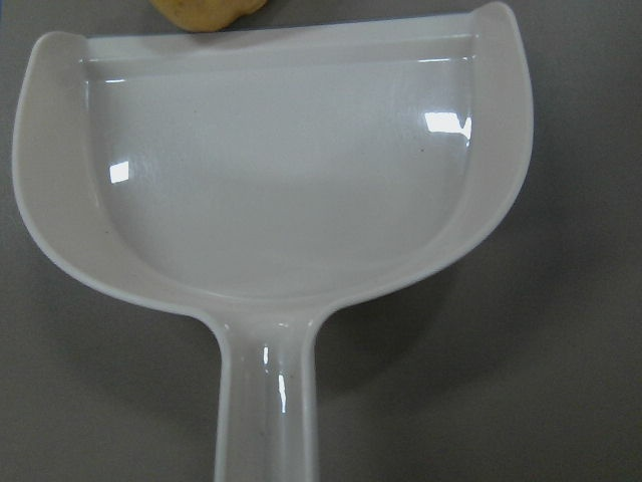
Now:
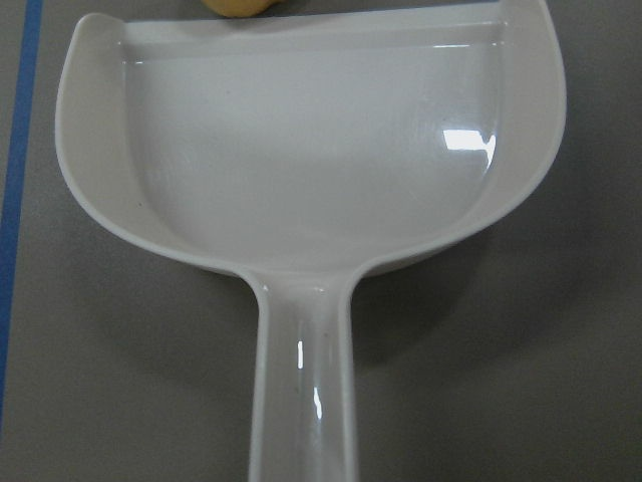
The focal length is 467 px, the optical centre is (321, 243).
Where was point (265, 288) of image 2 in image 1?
[227, 329]
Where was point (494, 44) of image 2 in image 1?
[465, 58]
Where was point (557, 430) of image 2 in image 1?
[525, 452]
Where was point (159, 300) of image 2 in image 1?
[129, 329]
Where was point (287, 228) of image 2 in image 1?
[257, 252]
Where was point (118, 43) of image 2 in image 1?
[80, 61]
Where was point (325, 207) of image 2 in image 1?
[295, 230]
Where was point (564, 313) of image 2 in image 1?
[533, 335]
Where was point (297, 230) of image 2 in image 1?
[267, 254]
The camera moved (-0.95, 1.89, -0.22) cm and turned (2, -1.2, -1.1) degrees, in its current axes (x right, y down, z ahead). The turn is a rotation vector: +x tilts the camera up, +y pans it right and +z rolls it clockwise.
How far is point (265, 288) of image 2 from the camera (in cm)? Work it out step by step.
Same point in image 1: (227, 329)
Lens distortion: small
With the camera's turn undone = (227, 329) rotated by (-2, 1.2, 1.1) degrees = (235, 344)
Disparity in y = 344 - 288 = 56 px
Pixels from centre = 344 - 243 = 101 px
Depth = (focal length × move down - pixels from centre × move ahead) / disparity = (467 × 1.89 - 101 × (-0.22)) / 56 = (882.63 - (-22.22)) / 56 = 904.85 / 56 = 16.2 cm
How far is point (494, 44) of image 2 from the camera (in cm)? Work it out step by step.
Same point in image 1: (465, 58)
Lens distortion: small
With the camera's turn undone = (465, 58) rotated by (-2, 1.2, 1.1) degrees = (477, 78)
Disparity in y = 78 - 44 = 34 px
Pixels from centre = 78 - 243 = -165 px
Depth = (focal length × move down - pixels from centre × move ahead) / disparity = (467 × 1.89 - (-165) × (-0.22)) / 34 = (882.63 - 36.3) / 34 = 846.33 / 34 = 24.9 cm
